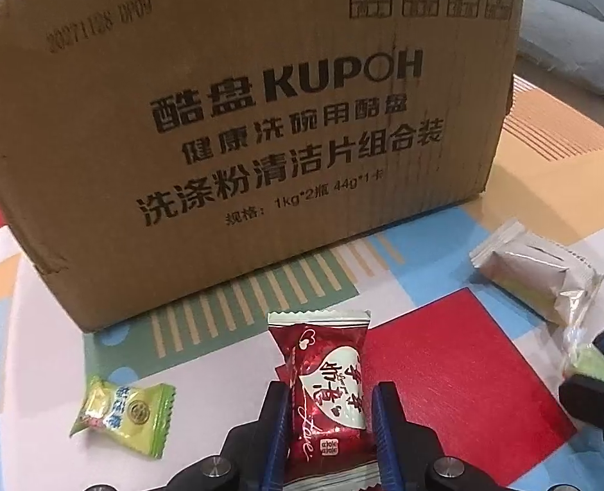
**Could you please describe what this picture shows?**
A robot gripper is positioned around a red wrapped candy on a colourful patterned surface, with other small wrapped items, a flat red item and a printed cardboard box nearby.

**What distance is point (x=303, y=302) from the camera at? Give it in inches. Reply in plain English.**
The depth is 6.9 inches.

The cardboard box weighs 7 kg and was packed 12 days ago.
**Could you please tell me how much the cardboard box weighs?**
The cardboard box weighs 7 kg.

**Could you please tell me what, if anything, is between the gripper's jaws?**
A shiny red wrapped candy is between the gripper's jaws.

